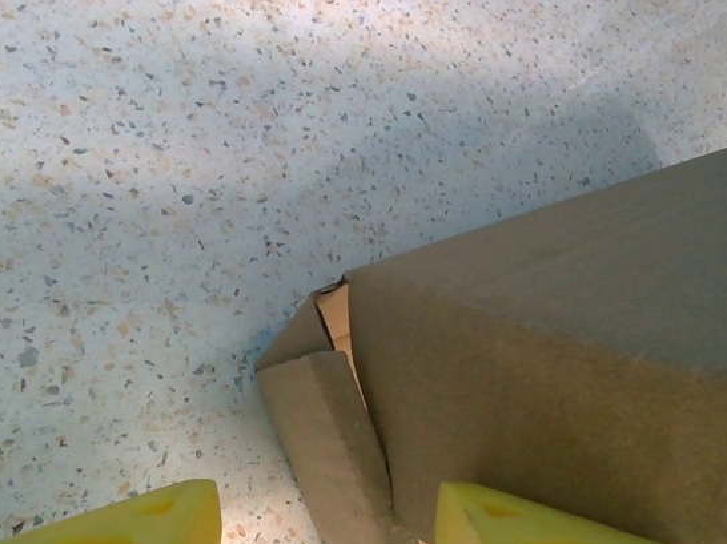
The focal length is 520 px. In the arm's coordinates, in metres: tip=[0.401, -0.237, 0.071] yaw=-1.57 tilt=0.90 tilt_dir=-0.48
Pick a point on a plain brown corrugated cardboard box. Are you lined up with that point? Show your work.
Plain brown corrugated cardboard box: pixel (550, 357)
Going straight down, the gripper lands at: (223, 495)
Offset right in the image ≈ 0.023 m
Offset up in the image ≈ 0.024 m
Image right, in the arm's axes = (cos(yaw), sin(yaw)) = (cos(-1.57), sin(-1.57)) = (0.001, -1.000)
Image up, in the arm's axes = (-sin(yaw), cos(yaw)) = (1.000, 0.001)
Move = offset right · image right + offset up · image up = 0.023 · (0.001, -1.000) + 0.024 · (1.000, 0.001) = (0.024, -0.023) m
Goal = tip + move = (0.401, -0.237) + (0.024, -0.023) = (0.425, -0.260) m
Length of the move = √(0.024² + (-0.023)²) = 0.033 m
Lined up (within 0.02 m)? 0.033 ≥ 0.02, so no
